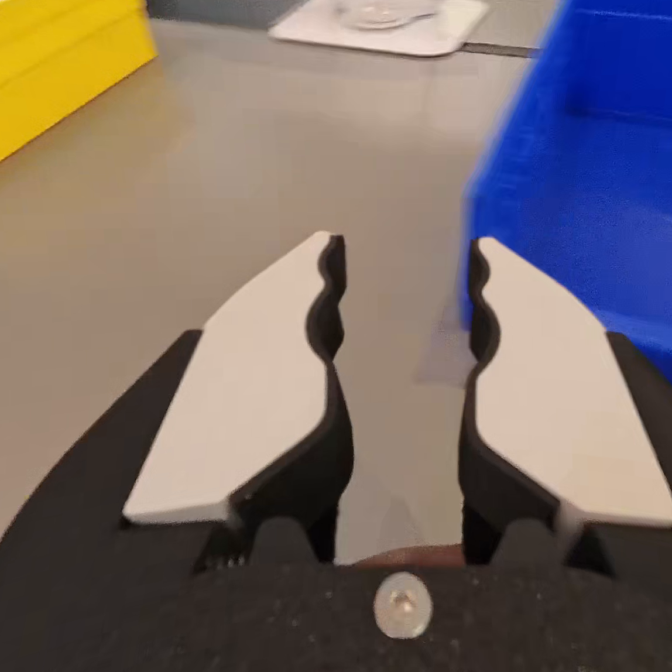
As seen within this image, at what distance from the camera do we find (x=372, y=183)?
34.8cm

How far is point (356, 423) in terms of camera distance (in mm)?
241

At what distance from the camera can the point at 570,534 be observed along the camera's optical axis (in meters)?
0.062

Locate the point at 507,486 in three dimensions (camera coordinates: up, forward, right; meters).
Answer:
(-0.021, 0.068, 0.025)

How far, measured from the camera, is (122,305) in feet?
1.030

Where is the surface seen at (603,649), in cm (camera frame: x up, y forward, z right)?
(-3.0, 4.7, 2.7)

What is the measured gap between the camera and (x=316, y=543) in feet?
0.699

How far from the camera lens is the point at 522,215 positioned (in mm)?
276

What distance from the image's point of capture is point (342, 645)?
0.051 m

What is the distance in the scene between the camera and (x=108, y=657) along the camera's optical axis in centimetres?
5.3

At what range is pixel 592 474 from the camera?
6.4 centimetres

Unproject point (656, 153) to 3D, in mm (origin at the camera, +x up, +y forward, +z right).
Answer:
(141, 316, 249)
